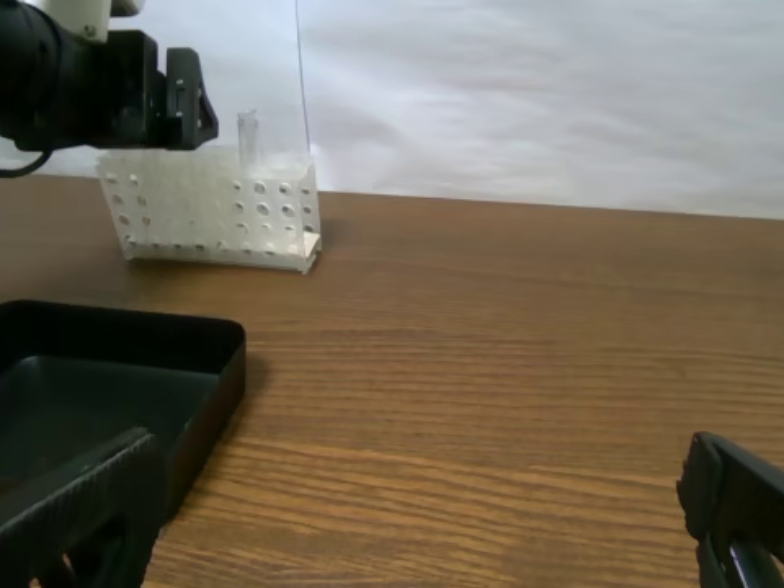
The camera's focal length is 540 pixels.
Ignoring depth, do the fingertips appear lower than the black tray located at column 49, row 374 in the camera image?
Yes.
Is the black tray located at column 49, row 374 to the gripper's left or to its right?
Left, judging by the image.
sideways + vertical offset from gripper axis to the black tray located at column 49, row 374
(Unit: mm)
Shift 255 mm left and 140 mm down.
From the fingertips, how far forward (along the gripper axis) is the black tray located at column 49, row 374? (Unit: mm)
About 212 mm, forward only.
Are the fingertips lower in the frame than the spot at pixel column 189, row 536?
No.
